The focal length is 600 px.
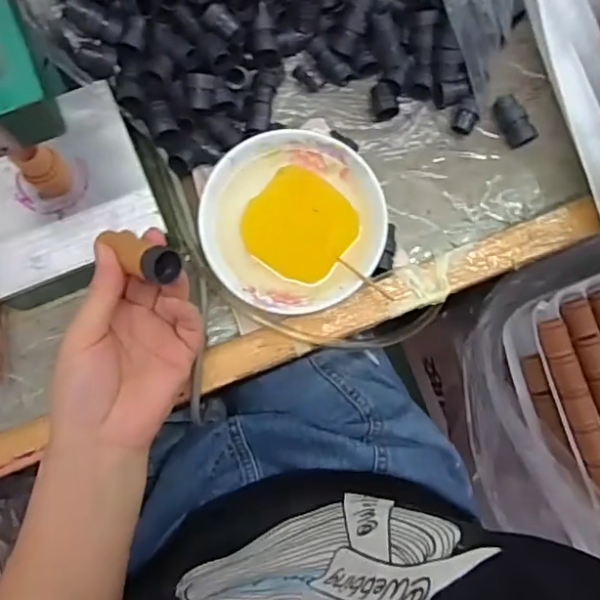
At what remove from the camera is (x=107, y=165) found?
467mm

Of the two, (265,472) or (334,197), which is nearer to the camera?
(334,197)

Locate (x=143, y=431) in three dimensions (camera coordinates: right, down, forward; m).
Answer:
(-0.092, 0.077, 0.354)

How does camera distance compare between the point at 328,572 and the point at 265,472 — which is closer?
the point at 328,572

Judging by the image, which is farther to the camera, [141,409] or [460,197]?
[460,197]

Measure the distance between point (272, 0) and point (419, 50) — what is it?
121 mm

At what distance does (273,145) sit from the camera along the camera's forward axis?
450 mm

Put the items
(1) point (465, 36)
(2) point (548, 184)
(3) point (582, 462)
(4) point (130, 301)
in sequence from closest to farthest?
(4) point (130, 301), (1) point (465, 36), (2) point (548, 184), (3) point (582, 462)

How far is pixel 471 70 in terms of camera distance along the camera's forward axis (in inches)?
17.79

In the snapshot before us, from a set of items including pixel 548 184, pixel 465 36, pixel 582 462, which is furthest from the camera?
pixel 582 462

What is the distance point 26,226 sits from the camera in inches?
16.31

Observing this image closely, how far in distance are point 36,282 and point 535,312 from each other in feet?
1.45

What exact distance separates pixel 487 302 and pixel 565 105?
0.23m

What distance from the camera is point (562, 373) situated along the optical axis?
1.916ft

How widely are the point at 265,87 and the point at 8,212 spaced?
0.21 m

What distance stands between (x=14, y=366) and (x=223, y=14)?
0.978ft

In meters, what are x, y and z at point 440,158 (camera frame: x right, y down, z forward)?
(0.112, -0.113, 0.483)

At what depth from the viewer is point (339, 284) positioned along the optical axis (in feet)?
1.45

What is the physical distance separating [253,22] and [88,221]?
190 mm

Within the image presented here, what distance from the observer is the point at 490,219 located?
0.48 metres

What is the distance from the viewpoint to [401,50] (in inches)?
18.61

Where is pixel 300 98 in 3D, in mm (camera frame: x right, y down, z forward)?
(0, -162, 486)

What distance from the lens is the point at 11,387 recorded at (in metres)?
0.43
